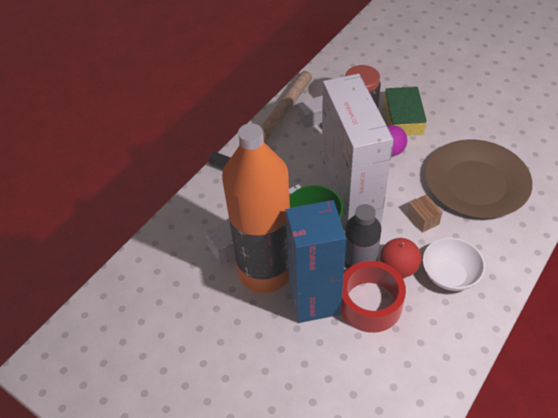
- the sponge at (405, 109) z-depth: 1.18 m
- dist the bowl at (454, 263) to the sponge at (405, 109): 0.33 m
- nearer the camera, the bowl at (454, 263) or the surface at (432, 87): the bowl at (454, 263)
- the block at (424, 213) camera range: 1.04 m
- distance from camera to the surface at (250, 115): 2.27 m
